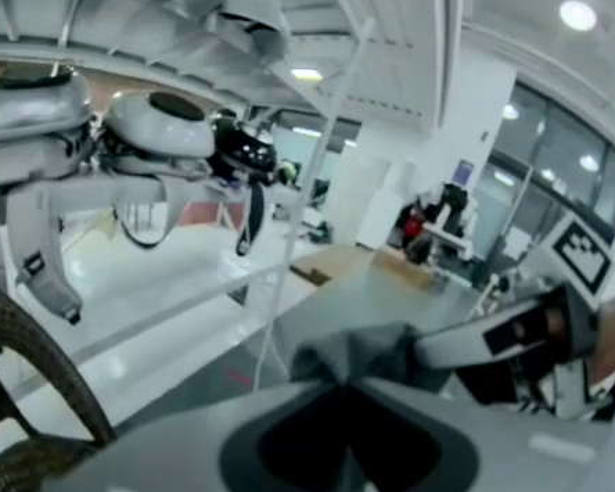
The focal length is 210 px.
Compare the depth of the spot at (308,122) and the spot at (250,239); which is closer to the camera? Tell me briefly.
The spot at (250,239) is closer to the camera.

Which one is farther, camera-wise: the spot at (431,251) or the spot at (363,223)? Tell me briefly.
The farther one is the spot at (363,223).

How far into the scene is the spot at (342,203), counting from the camera? Round it. Tell me briefly.
Around 12 ft.

If I drew a straight line from the spot at (342,203) to the spot at (363,223), how long would it be? Round it. Tell me briefly.
2 ft

Looking at this photo, what's the depth of the spot at (496,247)? Round it. Tell me briefly.
The camera is 10 ft from the spot at (496,247).

Is the spot at (482,112) less than 4 ft out from the lens? Answer yes or no.
No.

For the log: distance between the spot at (308,122) and the spot at (496,247)? Round it. Tell me briefly.
Straight line: 16 ft.

